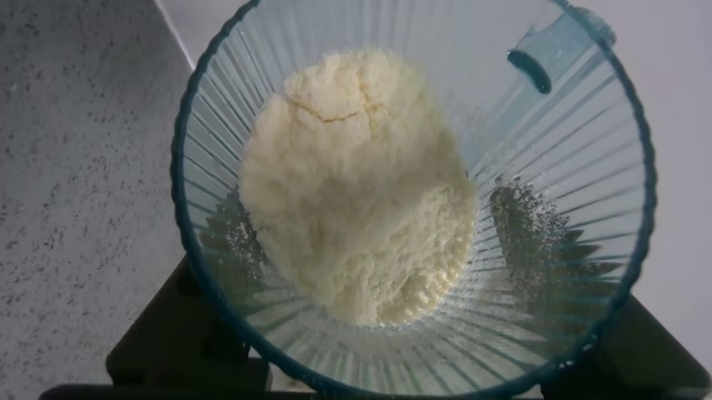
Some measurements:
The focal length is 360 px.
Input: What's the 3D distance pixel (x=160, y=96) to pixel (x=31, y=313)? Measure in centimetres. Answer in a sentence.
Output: The distance of pixel (x=160, y=96) from pixel (x=31, y=313) is about 16.6 cm.
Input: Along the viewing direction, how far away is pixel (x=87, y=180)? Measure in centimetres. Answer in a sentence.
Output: Pixel (x=87, y=180) has a depth from the camera of 22.6 cm.
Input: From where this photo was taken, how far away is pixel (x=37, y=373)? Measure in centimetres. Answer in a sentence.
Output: Relative to the camera, pixel (x=37, y=373) sits at a depth of 22.0 cm.
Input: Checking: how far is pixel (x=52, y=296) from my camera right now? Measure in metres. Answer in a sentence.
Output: The z-distance from the camera to pixel (x=52, y=296) is 0.220 m.
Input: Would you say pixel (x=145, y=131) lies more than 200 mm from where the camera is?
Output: yep
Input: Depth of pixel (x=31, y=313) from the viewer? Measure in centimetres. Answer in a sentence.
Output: The camera is separated from pixel (x=31, y=313) by 20.9 cm.
